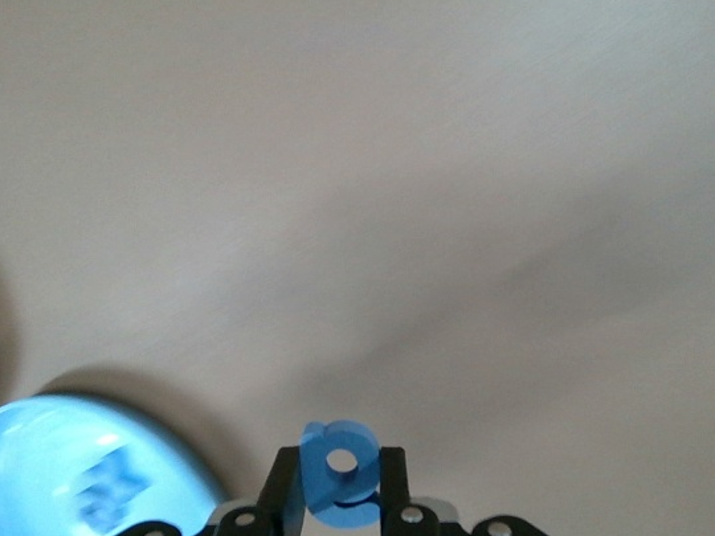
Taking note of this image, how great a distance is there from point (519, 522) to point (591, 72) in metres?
0.170

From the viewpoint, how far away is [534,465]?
244 mm

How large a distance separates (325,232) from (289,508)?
0.137m

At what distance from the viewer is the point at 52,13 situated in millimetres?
249

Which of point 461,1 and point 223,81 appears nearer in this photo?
point 461,1

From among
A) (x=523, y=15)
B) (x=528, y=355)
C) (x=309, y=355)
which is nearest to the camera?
(x=523, y=15)

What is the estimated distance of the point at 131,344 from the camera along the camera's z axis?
0.284 metres

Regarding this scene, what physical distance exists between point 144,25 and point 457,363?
0.212 m

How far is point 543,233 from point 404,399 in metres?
0.104

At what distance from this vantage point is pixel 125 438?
291 millimetres

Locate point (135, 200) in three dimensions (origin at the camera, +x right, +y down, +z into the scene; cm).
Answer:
(-11.2, -3.4, 26.2)

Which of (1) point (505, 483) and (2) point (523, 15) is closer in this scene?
(2) point (523, 15)

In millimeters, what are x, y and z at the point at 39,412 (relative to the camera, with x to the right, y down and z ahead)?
(-185, 84, 300)

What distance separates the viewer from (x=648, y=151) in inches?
7.87

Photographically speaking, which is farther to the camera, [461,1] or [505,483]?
[505,483]

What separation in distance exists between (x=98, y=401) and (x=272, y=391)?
108 millimetres

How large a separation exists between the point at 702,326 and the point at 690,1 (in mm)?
127

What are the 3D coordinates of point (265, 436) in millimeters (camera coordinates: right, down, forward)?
(-50, 92, 277)

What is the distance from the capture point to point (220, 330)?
268mm

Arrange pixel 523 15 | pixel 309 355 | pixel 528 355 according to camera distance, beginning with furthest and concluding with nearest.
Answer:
pixel 309 355 > pixel 528 355 > pixel 523 15

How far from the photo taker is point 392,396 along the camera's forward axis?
0.832 feet

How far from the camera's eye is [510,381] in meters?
0.237

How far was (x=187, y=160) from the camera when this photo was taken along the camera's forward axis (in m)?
0.250
